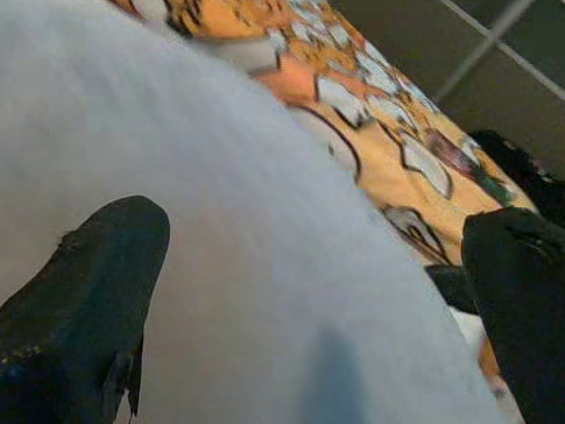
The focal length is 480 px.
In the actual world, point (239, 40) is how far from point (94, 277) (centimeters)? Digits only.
55.0
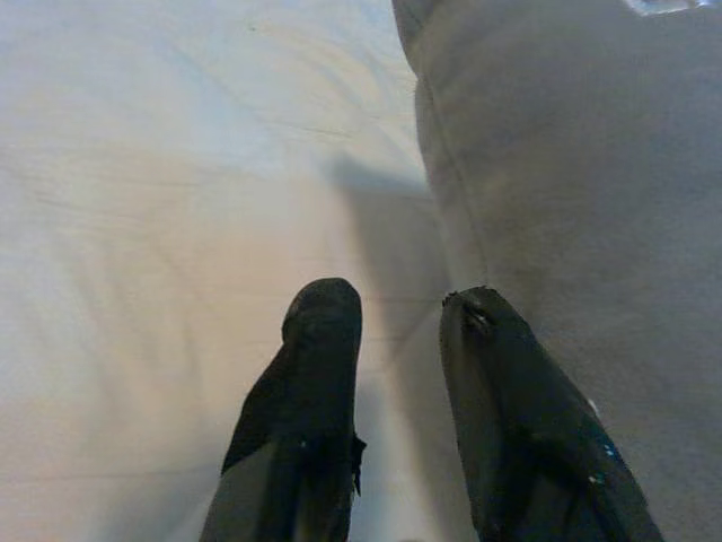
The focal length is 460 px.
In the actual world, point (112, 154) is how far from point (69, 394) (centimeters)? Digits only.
10.8
